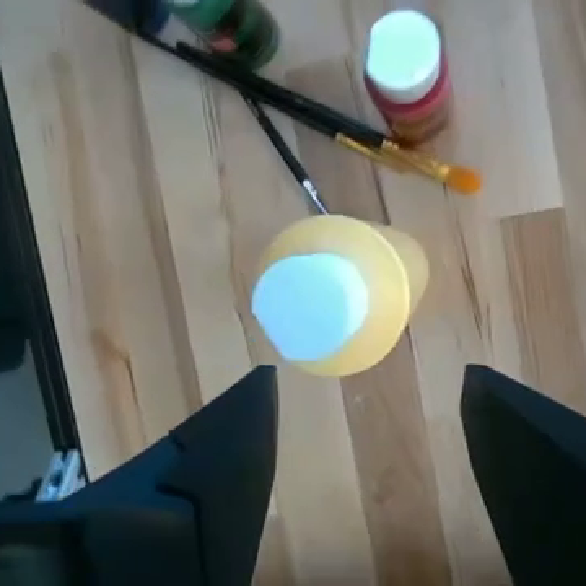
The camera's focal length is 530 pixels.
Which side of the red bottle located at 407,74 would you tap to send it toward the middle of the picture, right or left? Right
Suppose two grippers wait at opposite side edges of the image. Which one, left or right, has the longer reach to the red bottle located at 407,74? Left
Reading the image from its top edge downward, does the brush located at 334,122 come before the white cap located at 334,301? Yes
